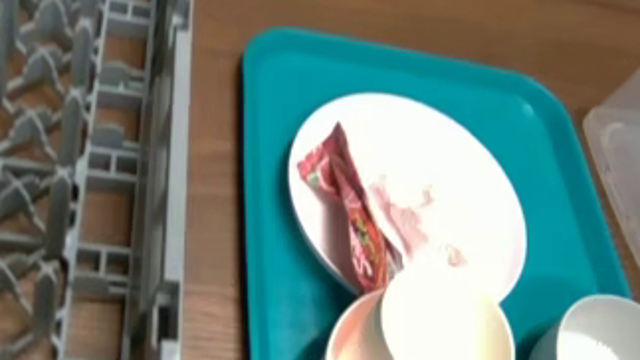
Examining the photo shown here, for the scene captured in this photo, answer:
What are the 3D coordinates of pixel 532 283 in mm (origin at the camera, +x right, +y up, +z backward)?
(156, -79, -509)

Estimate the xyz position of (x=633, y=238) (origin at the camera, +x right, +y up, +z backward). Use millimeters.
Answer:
(255, -49, -576)

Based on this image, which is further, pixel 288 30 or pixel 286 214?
pixel 288 30

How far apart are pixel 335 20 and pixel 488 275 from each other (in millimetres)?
262

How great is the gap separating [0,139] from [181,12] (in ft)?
0.467

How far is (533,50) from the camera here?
68.0 centimetres

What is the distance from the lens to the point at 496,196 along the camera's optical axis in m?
0.516

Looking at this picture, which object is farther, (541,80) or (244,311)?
(541,80)

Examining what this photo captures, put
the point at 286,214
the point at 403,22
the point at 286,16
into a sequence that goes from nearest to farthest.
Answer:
the point at 286,214, the point at 286,16, the point at 403,22

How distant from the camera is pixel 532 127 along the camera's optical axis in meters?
0.608

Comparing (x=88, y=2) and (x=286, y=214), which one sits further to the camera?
(x=286, y=214)

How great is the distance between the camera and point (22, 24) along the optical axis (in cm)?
44.8

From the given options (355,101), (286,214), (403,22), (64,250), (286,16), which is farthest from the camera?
(403,22)

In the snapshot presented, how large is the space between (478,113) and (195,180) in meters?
0.273

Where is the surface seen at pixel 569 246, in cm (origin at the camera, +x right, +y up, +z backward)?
(19.5, -5.4, -54.6)

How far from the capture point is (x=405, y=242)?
18.66 inches

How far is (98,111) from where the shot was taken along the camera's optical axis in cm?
43.0

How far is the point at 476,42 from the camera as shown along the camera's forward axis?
652 mm

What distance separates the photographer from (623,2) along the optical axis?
2.580 ft

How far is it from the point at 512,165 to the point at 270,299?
0.865ft

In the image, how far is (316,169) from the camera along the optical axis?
46.8 centimetres

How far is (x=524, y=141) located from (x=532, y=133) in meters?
0.017

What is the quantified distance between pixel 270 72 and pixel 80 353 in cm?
27.4
